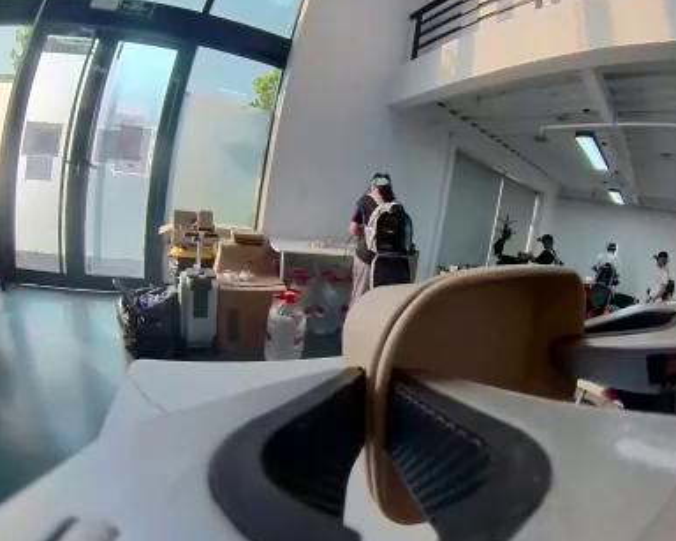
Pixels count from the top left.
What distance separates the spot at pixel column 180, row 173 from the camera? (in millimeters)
2171 millimeters.

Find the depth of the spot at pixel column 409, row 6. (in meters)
2.173 meters from the camera.

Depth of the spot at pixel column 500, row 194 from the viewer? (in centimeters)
Depth: 390.2 centimeters.

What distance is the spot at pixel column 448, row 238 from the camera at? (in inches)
Roughly 140.5 inches from the viewpoint.

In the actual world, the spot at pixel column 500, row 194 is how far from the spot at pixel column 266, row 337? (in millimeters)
It comes to 4262 millimeters.

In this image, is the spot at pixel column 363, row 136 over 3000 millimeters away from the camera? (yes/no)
No.

